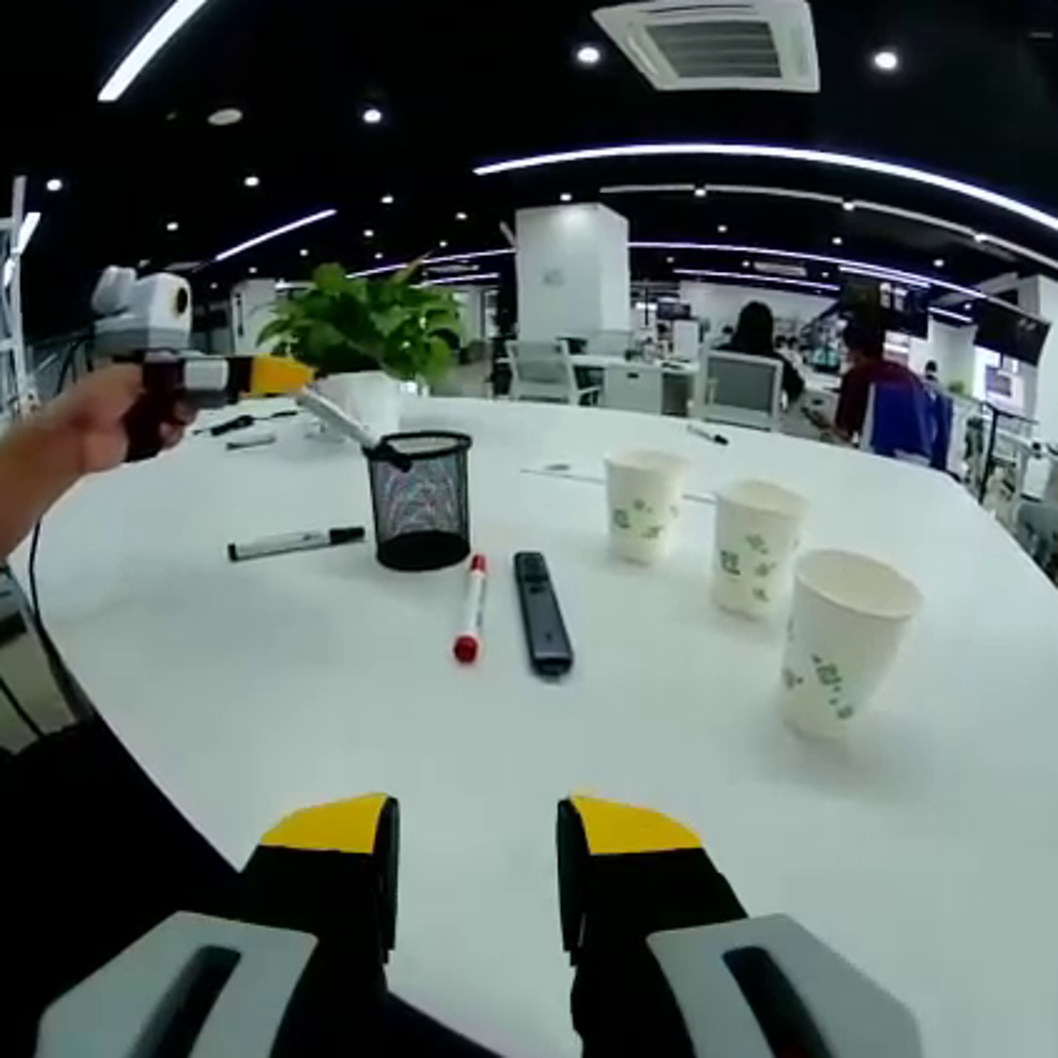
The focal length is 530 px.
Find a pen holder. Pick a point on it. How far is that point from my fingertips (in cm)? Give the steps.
Where the fingertips would meet: pixel (500, 778), depth ≈ 12.8 cm
Pen holder: pixel (416, 501), depth ≈ 40.3 cm
Ahead = object depth - fingertip depth = 40.3 - 12.8 = 27.5 cm
Right of the fingertips ≈ -4.2 cm
Down from the fingertips ≈ -10.3 cm
Total distance = √(ahead² + right² + down²) = √(27.5² + (-4.2)² + (-10.3)²) = 29.7 cm
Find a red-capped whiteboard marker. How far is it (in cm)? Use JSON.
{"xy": [466, 646], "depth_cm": 30.5}
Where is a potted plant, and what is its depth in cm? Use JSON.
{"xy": [373, 333], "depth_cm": 79.3}
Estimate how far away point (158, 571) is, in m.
0.451
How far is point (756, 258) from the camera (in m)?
4.902
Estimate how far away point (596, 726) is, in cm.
25.0
